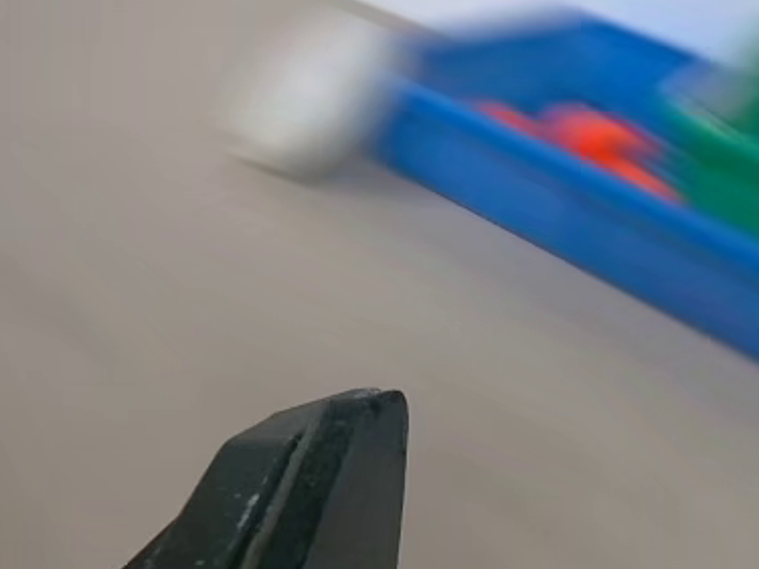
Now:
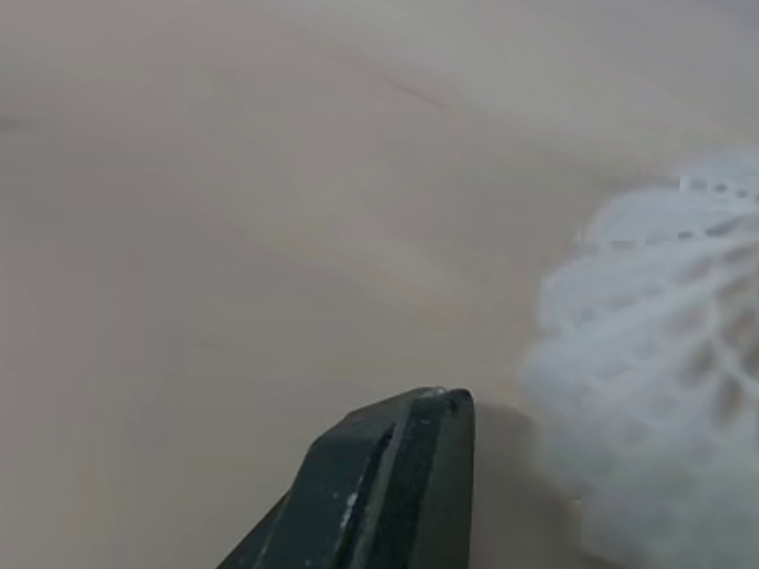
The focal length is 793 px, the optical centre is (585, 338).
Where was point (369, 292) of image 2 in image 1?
[554, 556]
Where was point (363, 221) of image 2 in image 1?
[555, 524]
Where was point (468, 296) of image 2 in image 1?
[597, 562]
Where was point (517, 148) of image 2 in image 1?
[631, 492]
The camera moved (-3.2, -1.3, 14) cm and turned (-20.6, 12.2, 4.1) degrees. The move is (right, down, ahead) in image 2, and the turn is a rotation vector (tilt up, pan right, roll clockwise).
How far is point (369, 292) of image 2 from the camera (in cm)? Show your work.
Same point in image 1: (554, 556)
Lens distortion: small
With the camera's turn undone = (554, 556) rotated by (20.6, -12.2, -4.1) degrees = (389, 274)
Parallax in x = 389 - 369 = 20 px
Pixels from centre = 389 - 585 = -196 px
Depth = (focal length × move right - pixels from centre × move ahead) / parallax = (793 × (-3.2) - (-196) × 14) / 20 = (-2537.6 - (-2744)) / 20 = 206.4 / 20 = 10.3 cm
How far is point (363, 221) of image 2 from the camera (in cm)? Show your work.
Same point in image 1: (555, 524)
Lens distortion: small
With the camera's turn undone = (555, 524) rotated by (20.6, -12.2, -4.1) degrees = (386, 243)
Parallax in x = 386 - 363 = 23 px
Pixels from centre = 386 - 585 = -199 px
Depth = (focal length × move right - pixels from centre × move ahead) / parallax = (793 × (-3.2) - (-199) × 14) / 23 = (-2537.6 - (-2786)) / 23 = 248.4 / 23 = 10.8 cm
